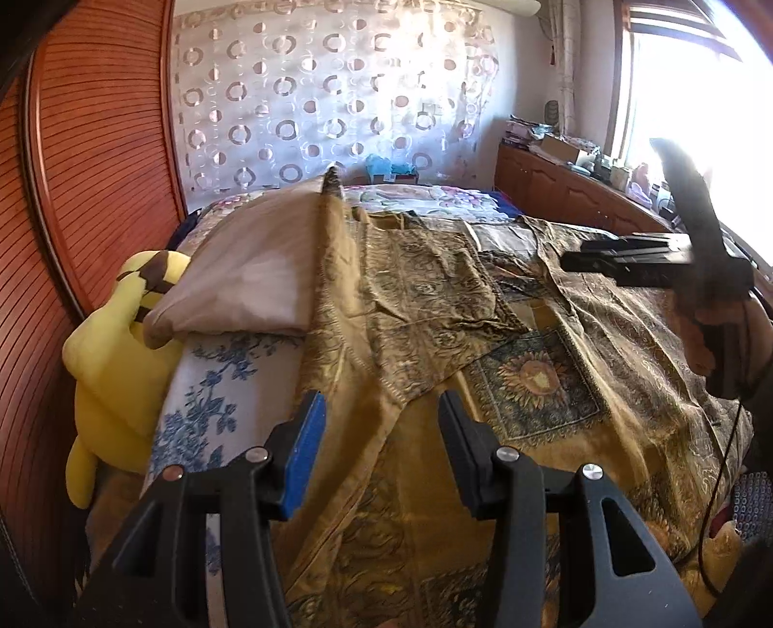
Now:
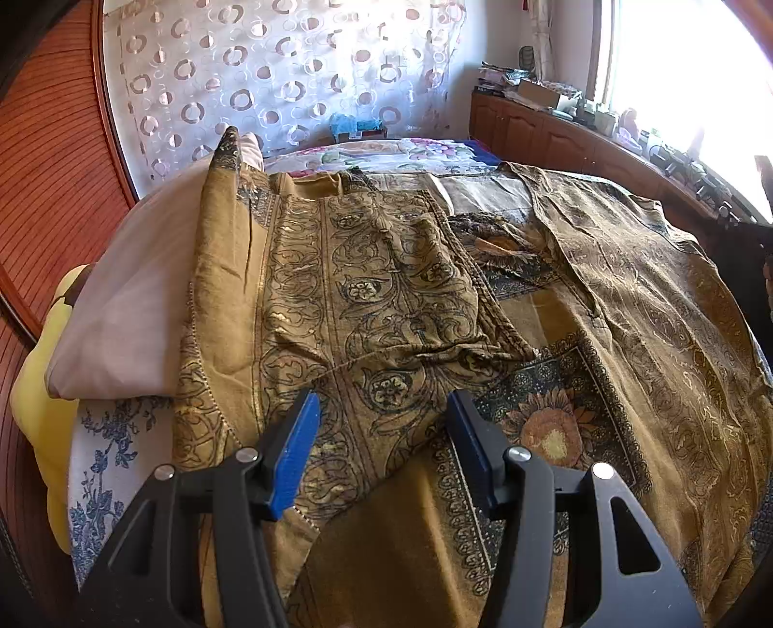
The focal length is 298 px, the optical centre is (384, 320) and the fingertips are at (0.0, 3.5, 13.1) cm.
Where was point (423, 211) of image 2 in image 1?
[461, 246]
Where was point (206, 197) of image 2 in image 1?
[325, 212]
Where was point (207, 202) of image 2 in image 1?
[328, 216]
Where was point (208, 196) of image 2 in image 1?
[327, 212]
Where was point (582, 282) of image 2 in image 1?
[564, 296]
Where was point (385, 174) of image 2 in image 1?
[433, 218]
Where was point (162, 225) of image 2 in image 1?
[282, 224]
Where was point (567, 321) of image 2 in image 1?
[551, 316]
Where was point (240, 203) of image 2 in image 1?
[343, 221]
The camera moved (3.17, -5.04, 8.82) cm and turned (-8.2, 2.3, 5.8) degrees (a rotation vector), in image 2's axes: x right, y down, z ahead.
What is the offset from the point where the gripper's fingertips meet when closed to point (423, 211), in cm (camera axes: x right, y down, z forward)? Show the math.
Same point in image 1: (461, 246)
Lens distortion: too large to triangulate
Depth by eye: about 21.3 cm
Right of the camera: about 3.0 cm
Down from the camera: about -8.2 cm
From the fingertips = (right, down, depth) - fingertips = (3.0, -8.2, 21.3) - (0.0, 3.5, 13.1) = (3.0, -11.7, 8.2) cm
Would closing now pinch that exact spot? no
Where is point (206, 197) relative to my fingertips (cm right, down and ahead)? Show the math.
Same point in image 1: (325, 212)
Lens distortion: too large to triangulate
Depth by eye: about 13.8 cm
Right of the camera: about -10.2 cm
Down from the camera: about -7.0 cm
From the fingertips = (right, down, depth) - fingertips = (-10.2, -7.0, 13.8) - (0.0, 3.5, 13.1) = (-10.2, -10.5, 0.7) cm
Would closing now pinch that exact spot? no
